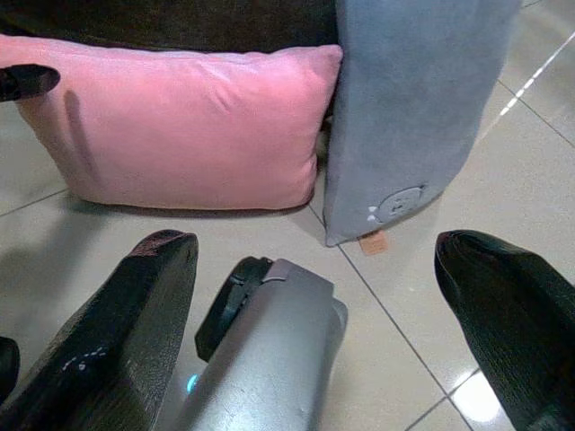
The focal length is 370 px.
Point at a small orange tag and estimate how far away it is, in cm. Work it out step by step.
Pixel: (373, 243)
Endpoints: (361, 248), (386, 239)
Span in the image = √((386 - 361)² + (248 - 239)²) = 27 px
Real span ≈ 4.5 cm
Distance = focal length · real span / span in the image = 370 · 4.5 / 27 = 61.7 cm
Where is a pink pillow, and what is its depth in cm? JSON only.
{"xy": [190, 126], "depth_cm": 41.3}
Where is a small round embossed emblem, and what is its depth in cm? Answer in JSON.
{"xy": [400, 203], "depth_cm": 52.2}
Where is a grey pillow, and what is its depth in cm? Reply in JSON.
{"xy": [415, 108], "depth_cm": 40.8}
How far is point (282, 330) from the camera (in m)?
0.19
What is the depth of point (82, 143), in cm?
42.4
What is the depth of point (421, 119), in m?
0.42
